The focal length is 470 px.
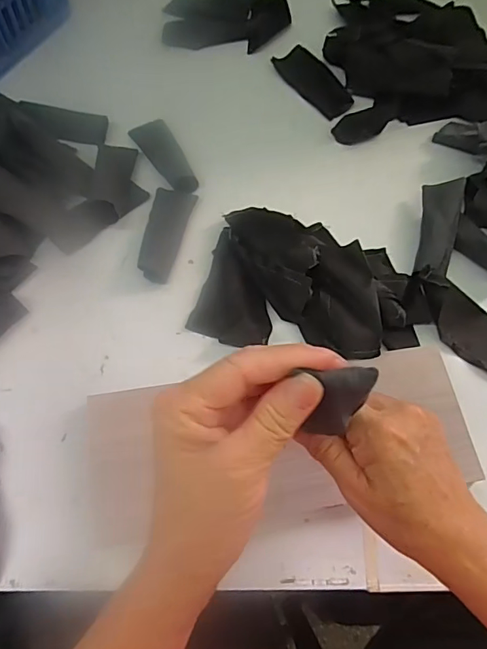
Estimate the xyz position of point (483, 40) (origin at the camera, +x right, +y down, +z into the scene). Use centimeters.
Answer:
(30.9, -36.6, 60.1)

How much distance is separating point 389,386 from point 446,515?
17.5cm

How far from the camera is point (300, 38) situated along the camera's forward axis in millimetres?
602

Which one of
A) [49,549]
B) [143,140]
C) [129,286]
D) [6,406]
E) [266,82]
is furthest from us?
[266,82]

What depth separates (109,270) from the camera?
18.33 inches

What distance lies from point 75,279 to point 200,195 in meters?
0.16

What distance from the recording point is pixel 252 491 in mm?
190

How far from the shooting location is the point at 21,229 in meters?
0.44

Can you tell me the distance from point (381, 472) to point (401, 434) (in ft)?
0.07

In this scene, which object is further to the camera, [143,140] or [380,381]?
[143,140]

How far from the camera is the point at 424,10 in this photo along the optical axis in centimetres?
61.9

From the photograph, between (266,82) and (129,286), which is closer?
(129,286)

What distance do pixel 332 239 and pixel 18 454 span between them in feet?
1.16

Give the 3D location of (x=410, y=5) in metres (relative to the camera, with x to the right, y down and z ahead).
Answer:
(0.224, -0.428, 0.625)

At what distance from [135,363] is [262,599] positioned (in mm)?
273

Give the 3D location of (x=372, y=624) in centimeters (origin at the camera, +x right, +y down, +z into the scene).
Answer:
(13.8, 32.0, 49.7)

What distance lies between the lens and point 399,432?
25.2 centimetres

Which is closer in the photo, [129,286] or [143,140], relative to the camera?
[129,286]

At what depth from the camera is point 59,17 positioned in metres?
0.61

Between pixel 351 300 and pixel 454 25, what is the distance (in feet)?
1.48

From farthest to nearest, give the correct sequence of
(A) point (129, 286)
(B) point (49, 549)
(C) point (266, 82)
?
(C) point (266, 82)
(A) point (129, 286)
(B) point (49, 549)

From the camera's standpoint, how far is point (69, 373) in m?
0.42

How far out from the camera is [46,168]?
0.44 m
